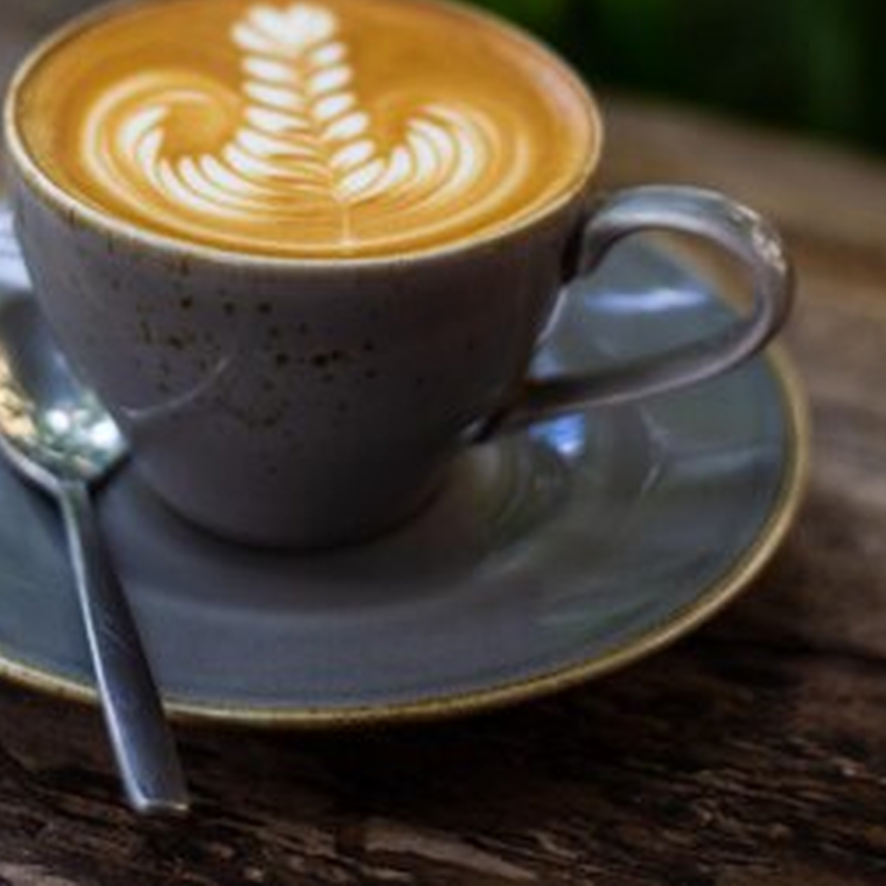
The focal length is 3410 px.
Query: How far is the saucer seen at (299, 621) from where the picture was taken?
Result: 509 millimeters
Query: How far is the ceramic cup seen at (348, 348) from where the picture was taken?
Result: 499 millimeters
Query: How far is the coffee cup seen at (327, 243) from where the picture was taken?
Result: 505 millimeters
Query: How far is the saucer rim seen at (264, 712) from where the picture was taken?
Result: 484 millimeters
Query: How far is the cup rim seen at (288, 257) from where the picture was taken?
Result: 494 millimeters
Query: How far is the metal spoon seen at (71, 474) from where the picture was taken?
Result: 534 millimeters
